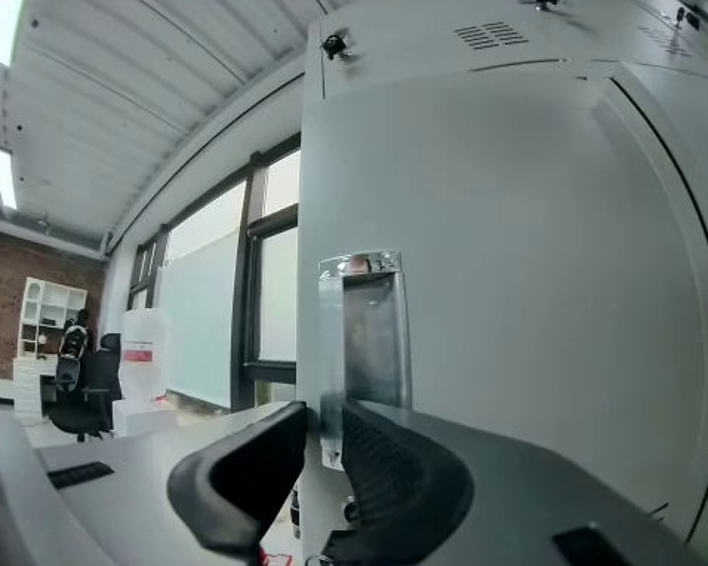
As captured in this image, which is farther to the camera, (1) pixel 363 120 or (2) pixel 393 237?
(1) pixel 363 120

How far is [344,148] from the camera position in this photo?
7.30 inches

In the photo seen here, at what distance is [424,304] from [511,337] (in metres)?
0.051

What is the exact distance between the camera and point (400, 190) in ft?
0.501

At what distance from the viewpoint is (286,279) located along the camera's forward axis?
3.748ft

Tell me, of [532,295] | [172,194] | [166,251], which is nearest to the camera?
[532,295]

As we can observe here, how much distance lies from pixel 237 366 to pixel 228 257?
2.547 feet

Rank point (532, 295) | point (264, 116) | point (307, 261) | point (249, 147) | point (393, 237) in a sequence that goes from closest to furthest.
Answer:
point (532, 295) < point (393, 237) < point (307, 261) < point (264, 116) < point (249, 147)

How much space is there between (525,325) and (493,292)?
24mm

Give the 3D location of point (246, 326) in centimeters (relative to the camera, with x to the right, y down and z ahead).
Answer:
(-60.0, 24.6, 115.1)

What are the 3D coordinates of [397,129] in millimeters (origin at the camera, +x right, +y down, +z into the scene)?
(39, -126, 167)

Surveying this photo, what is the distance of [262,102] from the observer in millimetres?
1164

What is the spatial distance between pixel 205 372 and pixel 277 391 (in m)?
0.663

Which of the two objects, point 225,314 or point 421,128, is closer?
point 421,128

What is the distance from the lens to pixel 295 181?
1347 mm

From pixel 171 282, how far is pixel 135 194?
1347mm

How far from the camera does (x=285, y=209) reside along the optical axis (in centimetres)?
119.9

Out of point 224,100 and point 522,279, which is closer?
point 522,279

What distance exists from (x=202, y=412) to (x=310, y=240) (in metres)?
1.833

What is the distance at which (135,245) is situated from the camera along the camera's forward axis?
2.386m

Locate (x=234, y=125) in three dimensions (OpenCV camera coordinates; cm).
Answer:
(-80.0, -112.7, 125.5)

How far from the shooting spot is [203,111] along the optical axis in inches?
50.21

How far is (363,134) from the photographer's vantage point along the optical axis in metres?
0.180
